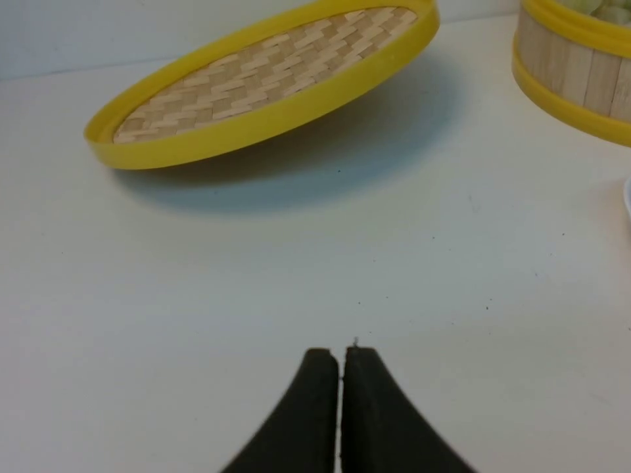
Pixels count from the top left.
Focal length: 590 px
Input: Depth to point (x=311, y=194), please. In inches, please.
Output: The image puts point (x=311, y=194) at a depth of 14.8 in.
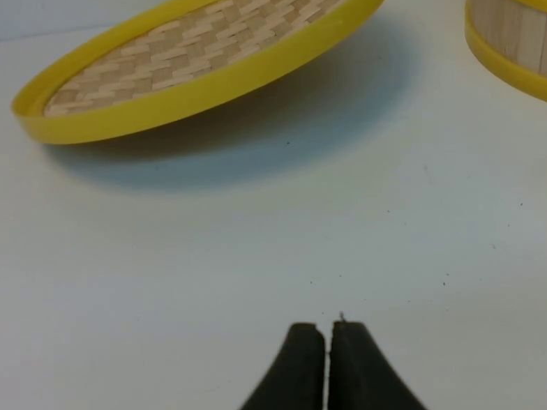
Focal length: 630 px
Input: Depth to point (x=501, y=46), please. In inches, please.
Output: The image puts point (x=501, y=46) at a depth of 16.0 in.
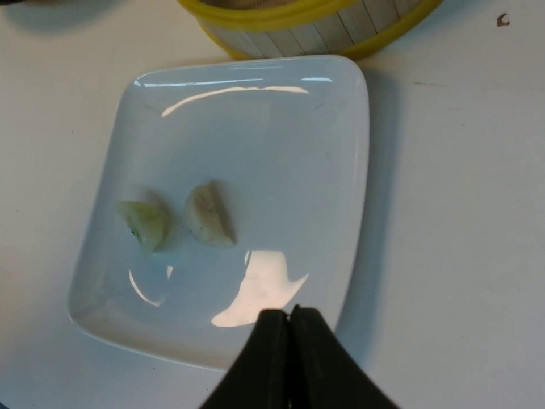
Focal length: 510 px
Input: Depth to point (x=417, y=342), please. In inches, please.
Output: The image puts point (x=417, y=342) at a depth of 12.5 in.
